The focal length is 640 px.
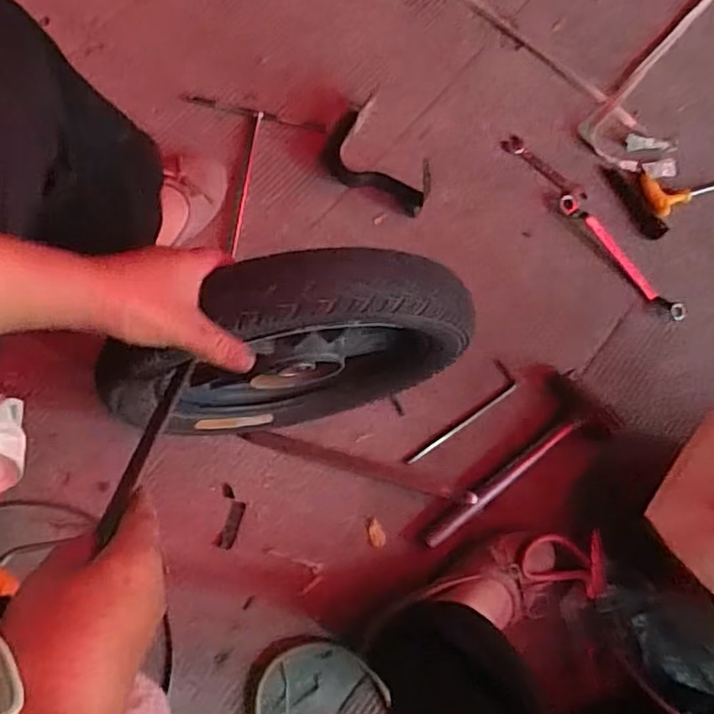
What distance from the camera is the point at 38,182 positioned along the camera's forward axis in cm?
42.1

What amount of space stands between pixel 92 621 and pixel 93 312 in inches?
7.34

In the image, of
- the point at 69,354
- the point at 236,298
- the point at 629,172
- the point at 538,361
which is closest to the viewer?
the point at 236,298

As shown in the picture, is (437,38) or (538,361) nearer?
(538,361)

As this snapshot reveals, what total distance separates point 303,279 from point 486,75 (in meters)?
0.62

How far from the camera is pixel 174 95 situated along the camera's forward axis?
33.64 inches

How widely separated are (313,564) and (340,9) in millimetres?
758

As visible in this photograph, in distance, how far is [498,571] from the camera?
0.72 meters

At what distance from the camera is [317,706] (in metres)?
0.70

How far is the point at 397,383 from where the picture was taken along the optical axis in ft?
2.34

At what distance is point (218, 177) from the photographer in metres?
0.80

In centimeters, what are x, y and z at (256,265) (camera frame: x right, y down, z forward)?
(-7.3, -6.6, 46.4)

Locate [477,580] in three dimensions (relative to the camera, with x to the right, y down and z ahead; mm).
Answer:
(133, 247, 707)

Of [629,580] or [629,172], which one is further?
[629,172]

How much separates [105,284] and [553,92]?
2.550ft

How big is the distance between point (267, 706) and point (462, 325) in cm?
47.5

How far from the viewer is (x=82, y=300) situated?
1.276ft

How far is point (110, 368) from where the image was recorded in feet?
1.61

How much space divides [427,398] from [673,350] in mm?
337

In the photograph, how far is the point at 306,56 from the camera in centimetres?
88.8

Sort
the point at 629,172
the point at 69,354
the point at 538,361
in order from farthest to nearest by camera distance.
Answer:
the point at 629,172, the point at 538,361, the point at 69,354

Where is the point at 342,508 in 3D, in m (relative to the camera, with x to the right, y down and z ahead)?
(-0.018, 0.182, 0.767)

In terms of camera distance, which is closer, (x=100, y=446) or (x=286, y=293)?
(x=286, y=293)
